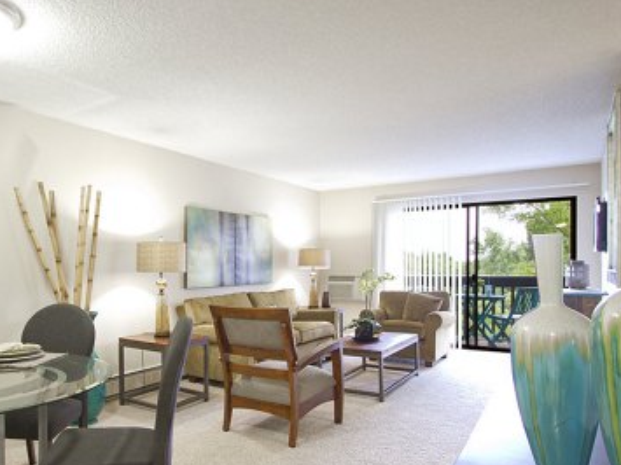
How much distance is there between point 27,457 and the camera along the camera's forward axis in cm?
254

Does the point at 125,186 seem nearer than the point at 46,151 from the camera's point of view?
No

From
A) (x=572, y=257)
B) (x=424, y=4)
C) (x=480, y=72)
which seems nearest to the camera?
(x=424, y=4)

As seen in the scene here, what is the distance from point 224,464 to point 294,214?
4.75 metres

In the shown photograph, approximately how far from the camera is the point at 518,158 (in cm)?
579

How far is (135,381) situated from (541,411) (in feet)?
12.5

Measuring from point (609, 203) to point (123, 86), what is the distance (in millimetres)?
3409

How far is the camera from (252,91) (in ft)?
10.7

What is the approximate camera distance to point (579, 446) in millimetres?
1047

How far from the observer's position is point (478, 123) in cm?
434

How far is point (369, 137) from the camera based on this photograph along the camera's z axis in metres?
4.61

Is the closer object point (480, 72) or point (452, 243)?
point (480, 72)

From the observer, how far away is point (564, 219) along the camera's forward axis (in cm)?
796

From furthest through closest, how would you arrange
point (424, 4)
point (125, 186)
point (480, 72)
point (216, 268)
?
point (216, 268), point (125, 186), point (480, 72), point (424, 4)

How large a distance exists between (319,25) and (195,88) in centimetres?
107

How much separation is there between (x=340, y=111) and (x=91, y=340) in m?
2.50

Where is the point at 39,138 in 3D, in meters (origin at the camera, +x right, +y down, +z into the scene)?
(-2.13, -0.74, 3.42)

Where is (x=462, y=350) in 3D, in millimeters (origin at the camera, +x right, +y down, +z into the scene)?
(1950, 1588, 6605)

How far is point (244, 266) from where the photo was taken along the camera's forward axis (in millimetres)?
5747

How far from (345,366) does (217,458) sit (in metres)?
2.81

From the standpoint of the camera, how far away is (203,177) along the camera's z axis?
525cm

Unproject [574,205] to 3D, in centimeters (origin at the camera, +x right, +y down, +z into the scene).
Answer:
(312, -30, 644)

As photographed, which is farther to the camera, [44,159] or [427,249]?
[427,249]
